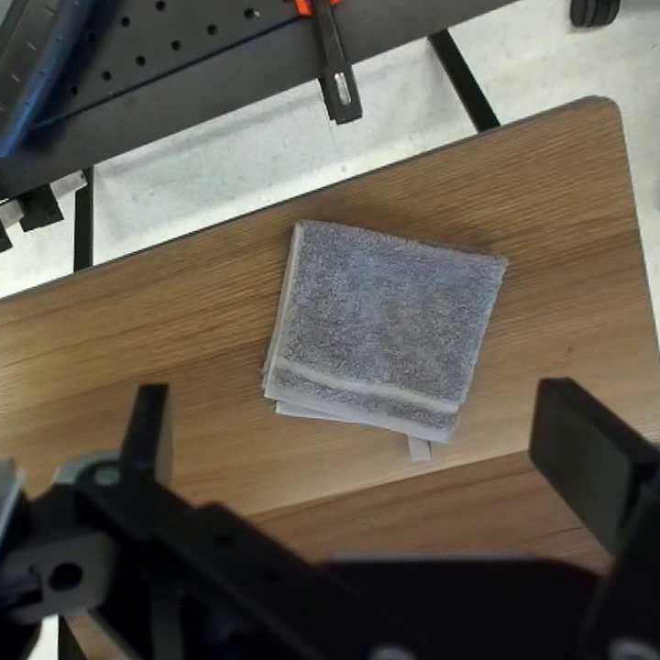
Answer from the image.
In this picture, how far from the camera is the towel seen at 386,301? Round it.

It's about 56 cm away.

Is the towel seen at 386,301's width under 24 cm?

Yes

